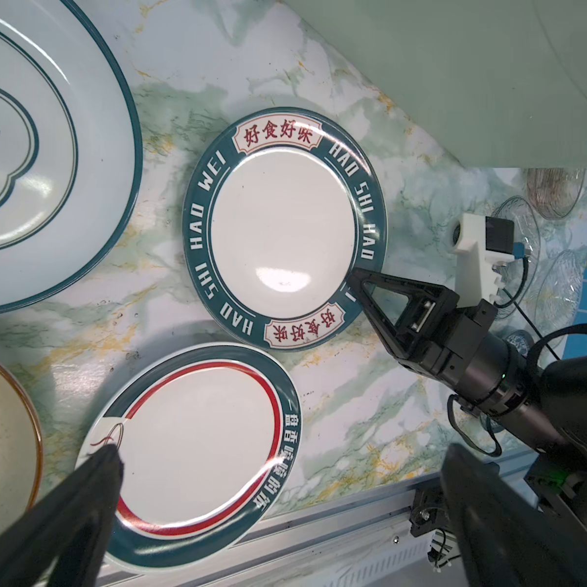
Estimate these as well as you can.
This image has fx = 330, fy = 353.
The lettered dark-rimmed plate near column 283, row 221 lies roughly 21.1cm from the fingertips.
